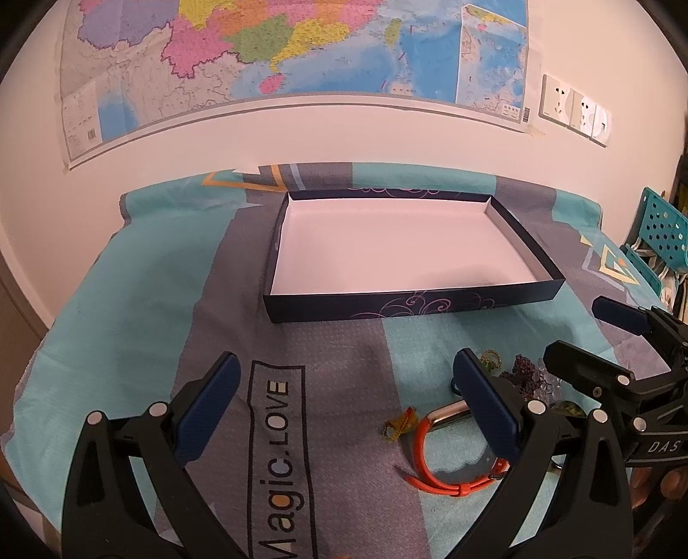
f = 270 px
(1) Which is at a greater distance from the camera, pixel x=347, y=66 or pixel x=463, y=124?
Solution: Between pixel x=347, y=66 and pixel x=463, y=124, the one lying at greater depth is pixel x=463, y=124.
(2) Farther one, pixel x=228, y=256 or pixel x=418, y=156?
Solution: Between pixel x=228, y=256 and pixel x=418, y=156, the object deeper in the scene is pixel x=418, y=156.
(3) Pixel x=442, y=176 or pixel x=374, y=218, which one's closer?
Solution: In this photo, of pixel x=374, y=218 and pixel x=442, y=176, the one closer to the camera is pixel x=374, y=218.
